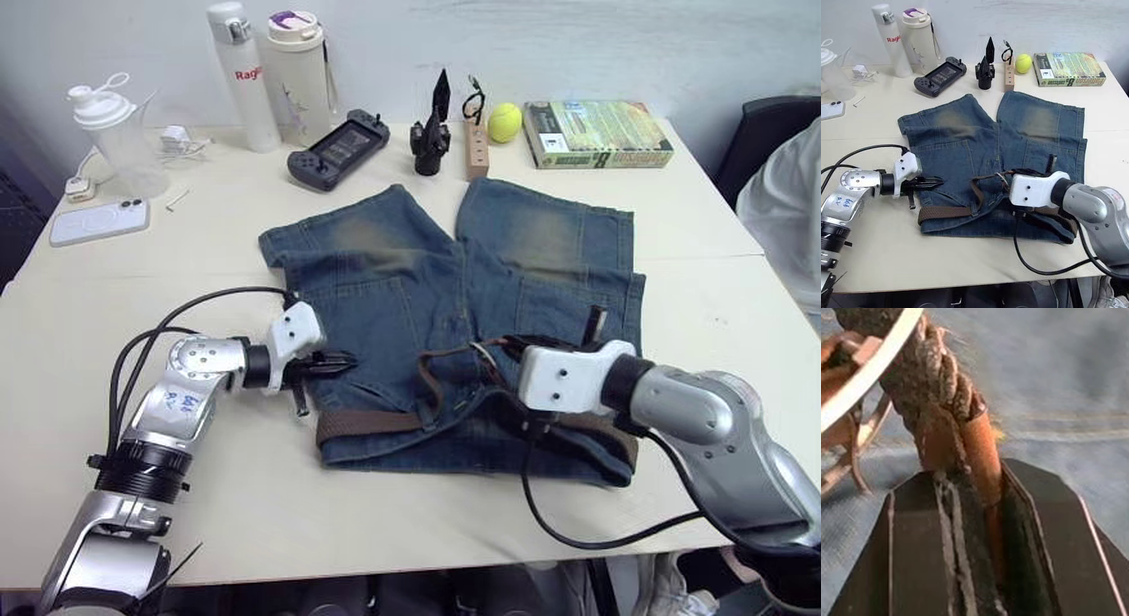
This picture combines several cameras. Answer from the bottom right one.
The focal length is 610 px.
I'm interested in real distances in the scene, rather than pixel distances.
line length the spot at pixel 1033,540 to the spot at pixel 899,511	1.7 cm
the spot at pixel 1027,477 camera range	8.2 cm
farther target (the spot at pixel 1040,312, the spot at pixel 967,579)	the spot at pixel 1040,312
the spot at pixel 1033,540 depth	7.2 cm
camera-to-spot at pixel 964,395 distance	8.4 cm
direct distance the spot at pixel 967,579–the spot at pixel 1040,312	20.0 cm
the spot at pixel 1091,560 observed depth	7.0 cm
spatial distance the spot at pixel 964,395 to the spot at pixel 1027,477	1.4 cm
